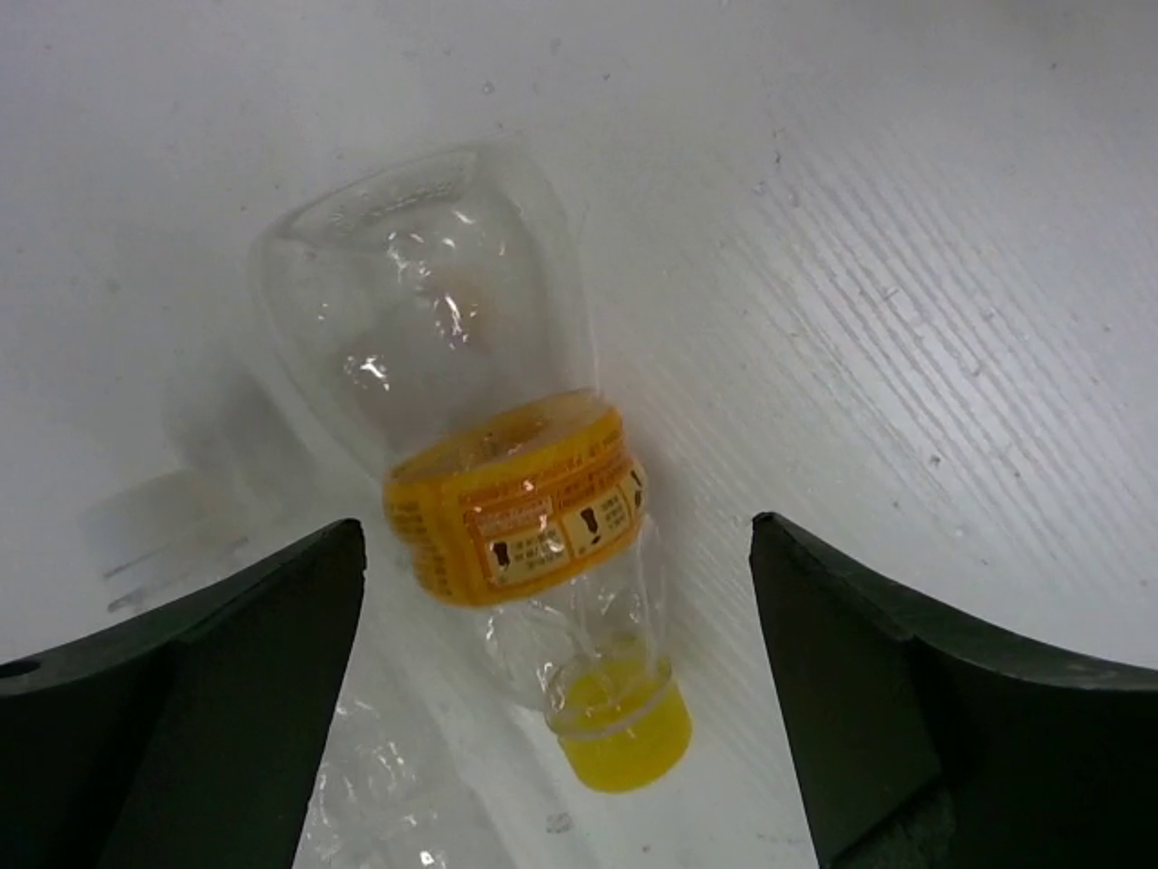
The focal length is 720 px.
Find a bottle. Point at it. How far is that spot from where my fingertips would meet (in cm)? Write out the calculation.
Where the fingertips would meet: pixel (557, 532), depth ≈ 14.9 cm
Bottle: pixel (420, 290), depth ≈ 18.3 cm
Forward = object depth - fingertip depth = 18.3 - 14.9 = 3.4 cm
Right of the fingertips ≈ -3.6 cm
Down from the fingertips ≈ -5.7 cm
Distance = √(forward² + right² + down²) = √(3.4² + (-3.6)² + (-5.7)²) = 7.6 cm
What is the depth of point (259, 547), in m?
0.198
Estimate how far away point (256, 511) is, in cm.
19.7
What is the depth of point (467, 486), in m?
0.138
